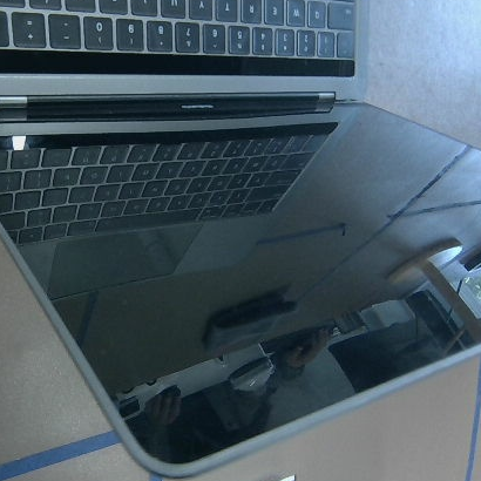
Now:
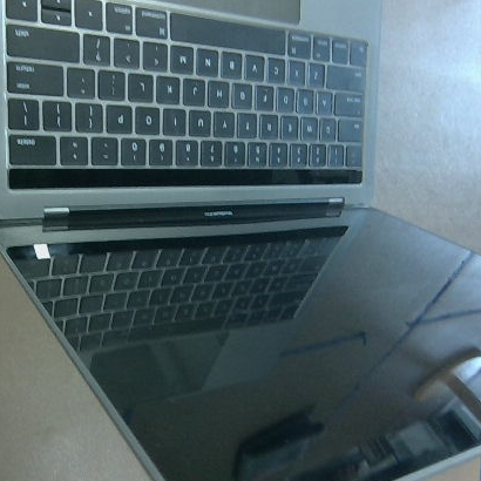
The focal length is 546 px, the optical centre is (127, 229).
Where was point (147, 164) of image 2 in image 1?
[114, 48]
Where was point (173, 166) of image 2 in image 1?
[144, 50]
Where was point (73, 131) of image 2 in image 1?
[26, 7]
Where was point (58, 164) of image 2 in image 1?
[11, 45]
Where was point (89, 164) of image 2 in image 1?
[48, 46]
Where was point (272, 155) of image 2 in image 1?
[256, 41]
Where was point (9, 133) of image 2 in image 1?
out of view
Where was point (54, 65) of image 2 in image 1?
out of view
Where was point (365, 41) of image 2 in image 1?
out of view
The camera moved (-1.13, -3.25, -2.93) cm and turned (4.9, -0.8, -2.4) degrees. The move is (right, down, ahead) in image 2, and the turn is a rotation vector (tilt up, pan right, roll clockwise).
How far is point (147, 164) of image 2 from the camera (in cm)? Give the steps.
In image 1: (114, 48)
Lens distortion: small
Corrected for the turn = (114, 48) rotated by (-4.9, 0.8, 2.4) degrees = (128, 98)
Parallax in y = 98 - 164 = -66 px
Pixels from centre = 98 - 229 = -131 px
Depth = (focal length * move down - pixels from centre * move ahead) / parallax = (546 * (-3.25) - (-131) * (-2.93)) / (-66) = (-1774.5 - 383.83) / (-66) = -2158.33 / (-66) = 32.7 cm
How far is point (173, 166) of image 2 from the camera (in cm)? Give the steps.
In image 1: (144, 50)
Lens distortion: small
Corrected for the turn = (144, 50) rotated by (-4.9, 0.8, 2.4) degrees = (157, 101)
Parallax in y = 101 - 166 = -65 px
Pixels from centre = 101 - 229 = -128 px
Depth = (focal length * move down - pixels from centre * move ahead) / parallax = (546 * (-3.25) - (-128) * (-2.93)) / (-65) = (-1774.5 - 375.04) / (-65) = -2149.54 / (-65) = 33.1 cm
